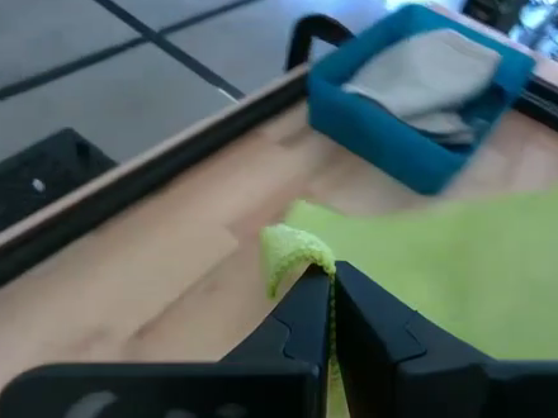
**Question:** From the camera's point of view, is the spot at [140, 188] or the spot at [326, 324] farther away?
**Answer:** The spot at [140, 188].

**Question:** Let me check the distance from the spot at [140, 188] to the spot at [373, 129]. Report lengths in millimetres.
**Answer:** 226 mm.

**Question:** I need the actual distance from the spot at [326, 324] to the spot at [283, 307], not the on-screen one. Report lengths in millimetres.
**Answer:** 9 mm.

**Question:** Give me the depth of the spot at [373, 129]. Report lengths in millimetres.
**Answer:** 403 mm.

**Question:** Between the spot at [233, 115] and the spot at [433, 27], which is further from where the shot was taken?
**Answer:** The spot at [433, 27].

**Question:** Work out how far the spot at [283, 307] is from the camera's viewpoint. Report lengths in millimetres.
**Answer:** 78 mm.

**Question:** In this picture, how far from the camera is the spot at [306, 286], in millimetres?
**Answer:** 88 mm.

